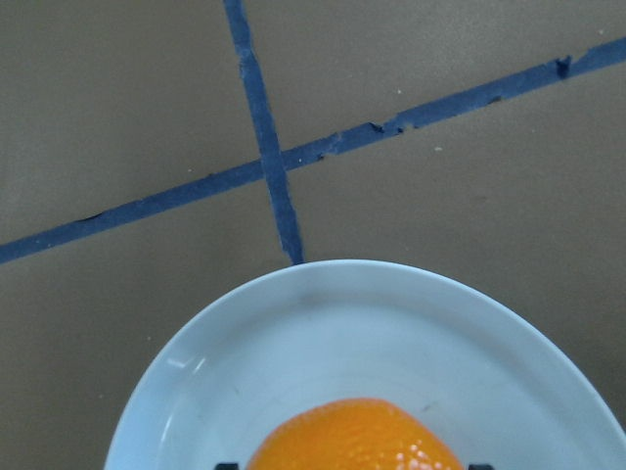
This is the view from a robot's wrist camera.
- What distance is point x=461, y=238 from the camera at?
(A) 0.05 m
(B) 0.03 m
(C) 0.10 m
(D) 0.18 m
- D
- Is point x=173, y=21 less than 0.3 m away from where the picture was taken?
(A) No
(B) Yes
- B
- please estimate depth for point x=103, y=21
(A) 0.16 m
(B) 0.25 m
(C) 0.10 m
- B
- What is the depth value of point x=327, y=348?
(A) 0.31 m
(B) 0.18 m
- B
